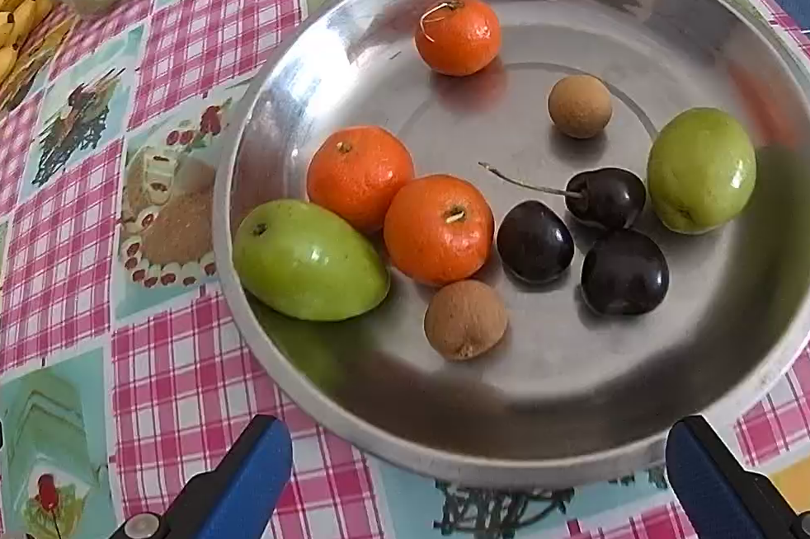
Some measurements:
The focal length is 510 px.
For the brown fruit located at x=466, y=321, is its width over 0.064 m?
No.

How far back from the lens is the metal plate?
About 0.162 m.

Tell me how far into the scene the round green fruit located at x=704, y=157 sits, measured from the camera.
About 0.153 m.

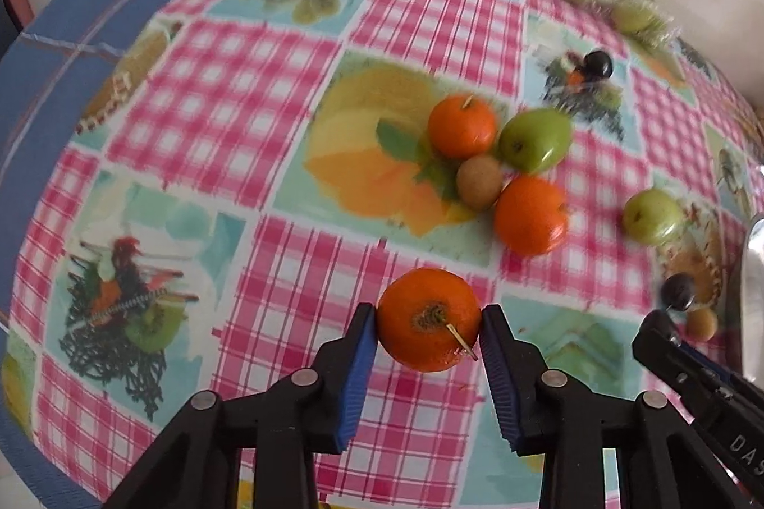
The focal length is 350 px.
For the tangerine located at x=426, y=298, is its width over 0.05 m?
No.

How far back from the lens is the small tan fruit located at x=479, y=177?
About 0.170 m.

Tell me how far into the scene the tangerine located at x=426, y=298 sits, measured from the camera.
About 0.107 m.

